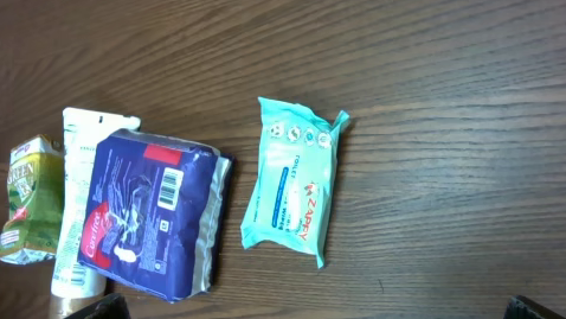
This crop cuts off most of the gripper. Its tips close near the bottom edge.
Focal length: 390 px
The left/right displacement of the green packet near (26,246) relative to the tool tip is two hundred eighty-seven millimetres left.
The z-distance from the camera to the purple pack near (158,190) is three hundred sixteen millimetres.
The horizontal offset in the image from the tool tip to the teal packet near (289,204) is twenty millimetres left.
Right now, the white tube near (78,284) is three hundred sixty-four millimetres from the gripper tips.
